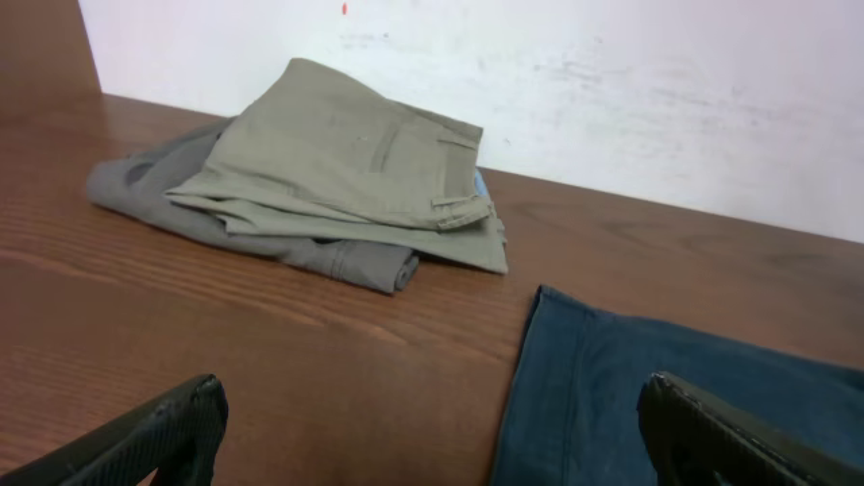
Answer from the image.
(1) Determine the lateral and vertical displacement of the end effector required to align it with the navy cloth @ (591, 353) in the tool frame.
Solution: Right: 119 mm; down: 147 mm.
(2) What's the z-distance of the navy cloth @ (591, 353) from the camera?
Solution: 330 mm.
